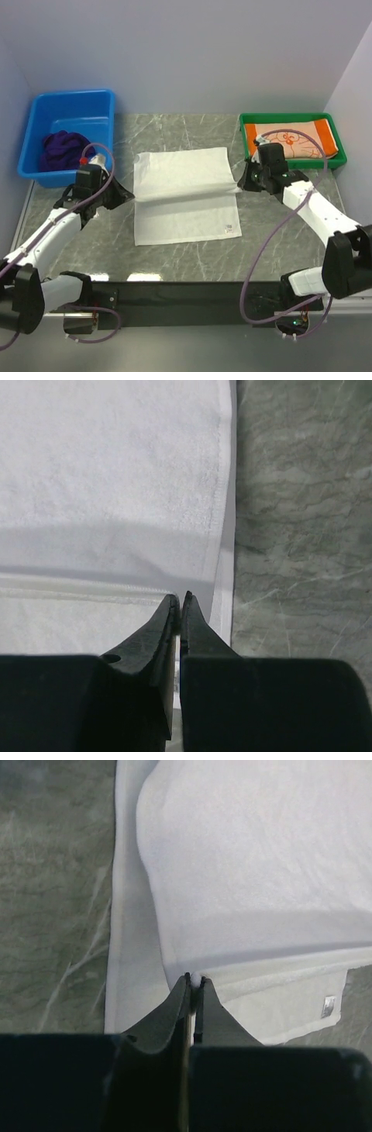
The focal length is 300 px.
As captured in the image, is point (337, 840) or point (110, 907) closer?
point (110, 907)

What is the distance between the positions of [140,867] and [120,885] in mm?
21

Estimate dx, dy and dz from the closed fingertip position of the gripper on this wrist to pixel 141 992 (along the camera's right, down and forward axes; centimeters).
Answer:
(-4.2, 1.9, 10.3)

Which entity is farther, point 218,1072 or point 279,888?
point 279,888

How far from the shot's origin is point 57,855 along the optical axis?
0.20m

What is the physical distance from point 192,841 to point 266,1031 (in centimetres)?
23.4

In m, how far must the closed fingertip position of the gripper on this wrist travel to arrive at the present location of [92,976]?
0.11

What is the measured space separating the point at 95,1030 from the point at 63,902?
0.324 feet

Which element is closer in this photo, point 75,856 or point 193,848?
point 75,856

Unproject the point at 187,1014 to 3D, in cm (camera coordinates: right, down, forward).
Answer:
(0.1, 2.3, 10.1)

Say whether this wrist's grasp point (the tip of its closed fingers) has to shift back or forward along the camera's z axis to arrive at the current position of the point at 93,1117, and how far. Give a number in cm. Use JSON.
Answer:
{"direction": "back", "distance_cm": 11.7}

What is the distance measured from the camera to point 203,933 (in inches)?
9.96

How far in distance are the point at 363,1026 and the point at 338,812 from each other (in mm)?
368

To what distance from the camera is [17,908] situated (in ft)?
0.64

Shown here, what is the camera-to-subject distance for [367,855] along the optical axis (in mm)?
372

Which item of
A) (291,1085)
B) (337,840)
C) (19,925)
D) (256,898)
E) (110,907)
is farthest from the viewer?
(337,840)

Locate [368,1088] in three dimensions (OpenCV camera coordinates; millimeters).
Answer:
(19, 15, 29)

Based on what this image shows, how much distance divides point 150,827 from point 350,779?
0.883 feet

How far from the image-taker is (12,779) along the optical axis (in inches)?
7.07

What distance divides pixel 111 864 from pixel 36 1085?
204 millimetres

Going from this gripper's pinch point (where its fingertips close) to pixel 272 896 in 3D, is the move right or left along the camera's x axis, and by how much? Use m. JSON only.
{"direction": "right", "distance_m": 0.079}

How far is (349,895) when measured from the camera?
34.2 centimetres

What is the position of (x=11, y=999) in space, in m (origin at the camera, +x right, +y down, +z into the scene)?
(-0.112, 0.034, 0.202)

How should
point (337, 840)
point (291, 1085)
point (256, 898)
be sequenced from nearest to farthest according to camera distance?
point (291, 1085) → point (256, 898) → point (337, 840)

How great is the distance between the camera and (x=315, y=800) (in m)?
0.31

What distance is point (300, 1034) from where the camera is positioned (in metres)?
0.40

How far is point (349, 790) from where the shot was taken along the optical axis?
34.1 cm
